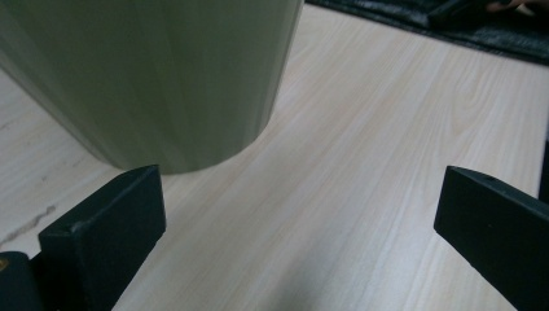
The scene depth at the surface at 486,158 is 8.9 inches.
Measured point to point, the surface at 162,126 and the surface at 484,169 are 9.4 inches apart.
The camera sees the surface at 484,169 at a depth of 8.7 inches.
Ranking the surface at 70,92 and the surface at 303,297 by depth, the farther comes out as the surface at 303,297.
